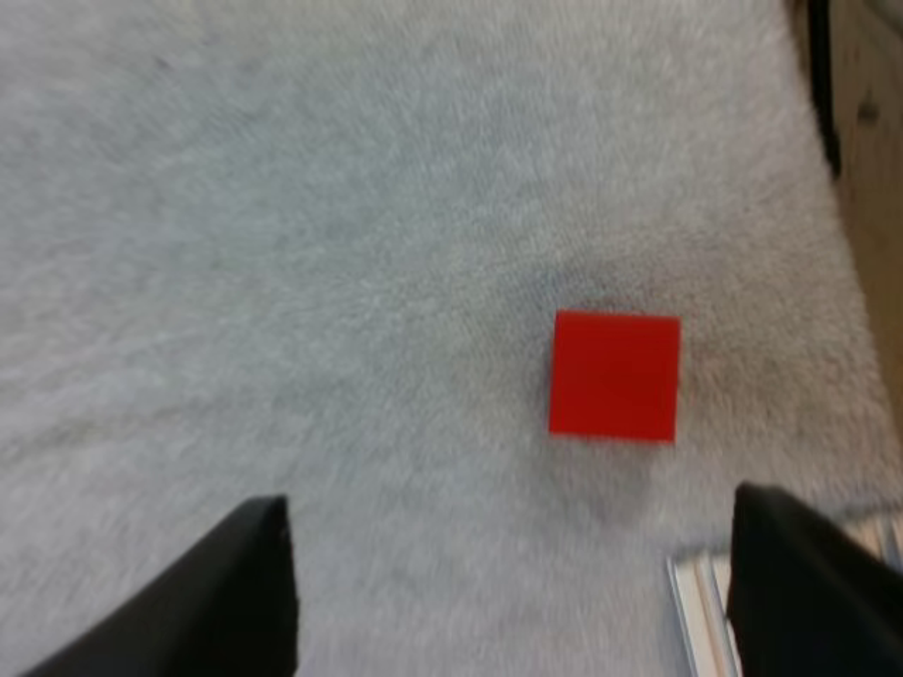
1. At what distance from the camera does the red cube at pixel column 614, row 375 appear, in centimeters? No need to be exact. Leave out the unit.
27
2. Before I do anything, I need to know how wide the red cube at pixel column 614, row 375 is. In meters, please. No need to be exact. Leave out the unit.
0.04
